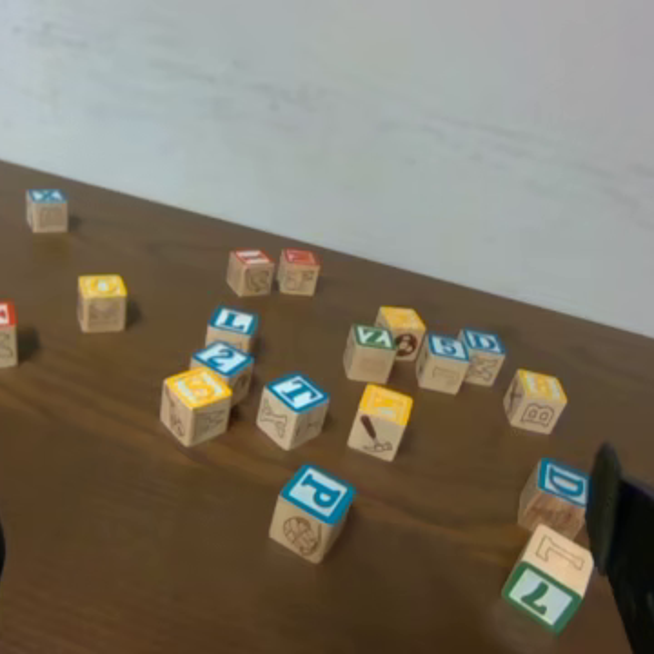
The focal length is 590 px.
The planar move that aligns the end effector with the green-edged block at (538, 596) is twelve centimetres to the right and seventeen centimetres down.
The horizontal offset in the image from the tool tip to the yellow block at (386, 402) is six centimetres to the right.
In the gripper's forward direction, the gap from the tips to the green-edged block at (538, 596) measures thirteen centimetres.
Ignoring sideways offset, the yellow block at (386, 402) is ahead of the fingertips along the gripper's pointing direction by twenty-four centimetres.
